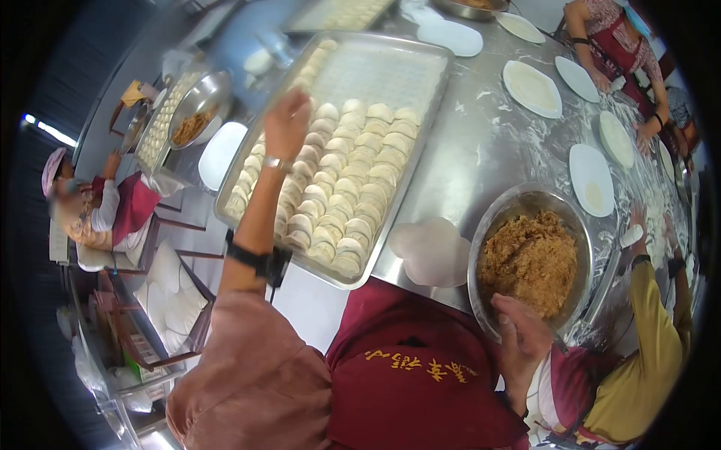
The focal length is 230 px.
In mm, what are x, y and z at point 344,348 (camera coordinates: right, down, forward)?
(-32, 226, 375)

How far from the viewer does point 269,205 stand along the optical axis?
0.983 ft

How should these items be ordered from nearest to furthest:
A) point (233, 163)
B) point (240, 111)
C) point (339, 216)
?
point (339, 216)
point (233, 163)
point (240, 111)

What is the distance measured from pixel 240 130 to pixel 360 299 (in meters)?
0.54

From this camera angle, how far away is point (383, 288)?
1.570ft

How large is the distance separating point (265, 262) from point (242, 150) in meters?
0.32

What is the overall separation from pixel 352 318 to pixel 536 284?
0.37 metres

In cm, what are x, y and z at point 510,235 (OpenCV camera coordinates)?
(25.9, 2.1, 34.6)

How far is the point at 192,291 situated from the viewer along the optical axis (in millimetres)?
649

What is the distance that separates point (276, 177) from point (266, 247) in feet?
0.32

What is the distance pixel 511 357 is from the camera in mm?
198

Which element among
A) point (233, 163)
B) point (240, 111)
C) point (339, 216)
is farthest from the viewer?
point (240, 111)

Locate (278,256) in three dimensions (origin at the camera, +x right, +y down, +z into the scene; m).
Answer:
(-0.129, 0.051, 0.337)

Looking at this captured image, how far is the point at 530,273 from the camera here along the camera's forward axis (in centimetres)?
28.4

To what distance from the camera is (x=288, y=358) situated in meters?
0.20

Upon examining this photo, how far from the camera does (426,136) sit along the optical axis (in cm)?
40.2

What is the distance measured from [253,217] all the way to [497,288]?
16.30 inches

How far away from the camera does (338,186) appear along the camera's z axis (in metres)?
0.44

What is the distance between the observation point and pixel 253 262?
0.28 m

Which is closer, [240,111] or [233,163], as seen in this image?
[233,163]

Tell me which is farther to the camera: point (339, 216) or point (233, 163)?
point (233, 163)

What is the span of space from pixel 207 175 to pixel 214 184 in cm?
3.8
